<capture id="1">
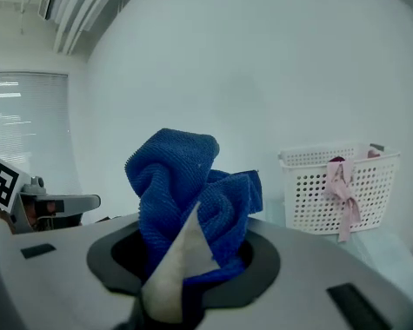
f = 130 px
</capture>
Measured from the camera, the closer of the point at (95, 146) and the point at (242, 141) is the point at (242, 141).
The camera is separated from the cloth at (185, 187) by 8 cm.
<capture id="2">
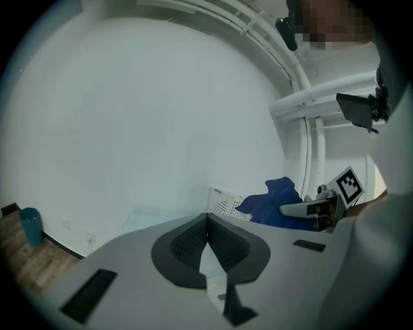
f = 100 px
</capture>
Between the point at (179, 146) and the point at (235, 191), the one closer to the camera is the point at (179, 146).
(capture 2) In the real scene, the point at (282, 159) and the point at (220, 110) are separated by 105 cm, point to point.
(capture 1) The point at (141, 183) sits 8 cm from the camera.
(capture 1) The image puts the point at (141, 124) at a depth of 80 cm.
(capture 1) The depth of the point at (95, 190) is 147 cm.
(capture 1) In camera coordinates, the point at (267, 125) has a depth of 50 cm.
